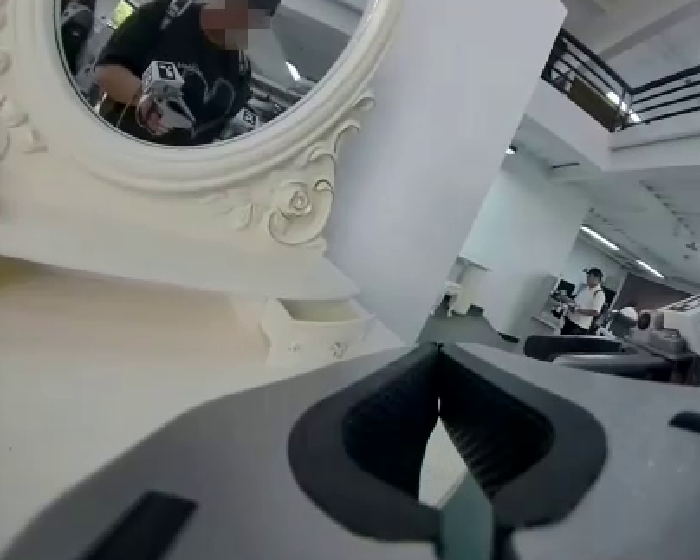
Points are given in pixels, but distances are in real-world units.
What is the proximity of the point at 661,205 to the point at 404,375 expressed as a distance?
4212mm

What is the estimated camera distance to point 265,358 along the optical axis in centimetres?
37.0

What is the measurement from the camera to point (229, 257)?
397 millimetres

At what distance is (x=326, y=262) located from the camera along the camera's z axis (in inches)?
21.13

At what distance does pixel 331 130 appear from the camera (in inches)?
15.92

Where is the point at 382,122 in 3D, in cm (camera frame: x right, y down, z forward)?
(6.6, -41.3, 60.9)

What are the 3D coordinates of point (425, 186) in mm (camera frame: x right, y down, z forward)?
(204, -260, 676)

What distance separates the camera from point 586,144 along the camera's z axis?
171.2 cm

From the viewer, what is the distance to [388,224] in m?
0.715

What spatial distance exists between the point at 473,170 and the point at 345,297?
0.551 m

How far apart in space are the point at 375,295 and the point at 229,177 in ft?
1.754

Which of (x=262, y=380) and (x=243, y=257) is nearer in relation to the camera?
(x=262, y=380)

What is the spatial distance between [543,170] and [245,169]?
12.856 ft

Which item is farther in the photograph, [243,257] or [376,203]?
[376,203]

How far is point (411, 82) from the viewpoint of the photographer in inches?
22.10

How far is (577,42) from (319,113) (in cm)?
354.7

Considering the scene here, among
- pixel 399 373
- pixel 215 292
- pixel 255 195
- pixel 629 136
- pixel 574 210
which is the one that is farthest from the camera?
pixel 574 210

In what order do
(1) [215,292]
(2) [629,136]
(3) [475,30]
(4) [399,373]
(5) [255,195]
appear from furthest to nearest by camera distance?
(2) [629,136]
(3) [475,30]
(5) [255,195]
(1) [215,292]
(4) [399,373]

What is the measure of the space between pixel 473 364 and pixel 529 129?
10.074 feet

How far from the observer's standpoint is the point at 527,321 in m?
3.364

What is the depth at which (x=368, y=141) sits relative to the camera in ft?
2.074

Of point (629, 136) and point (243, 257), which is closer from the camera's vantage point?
point (243, 257)

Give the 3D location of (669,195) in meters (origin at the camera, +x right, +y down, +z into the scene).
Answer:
(3.687, -0.788, 1.482)
